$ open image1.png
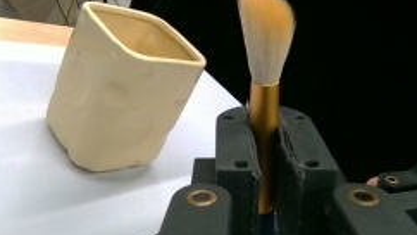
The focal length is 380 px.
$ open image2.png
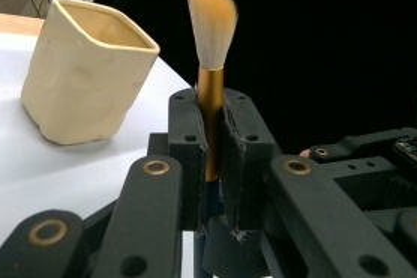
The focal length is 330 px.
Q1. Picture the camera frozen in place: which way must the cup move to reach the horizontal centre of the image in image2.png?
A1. Right

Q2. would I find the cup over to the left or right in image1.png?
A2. Left

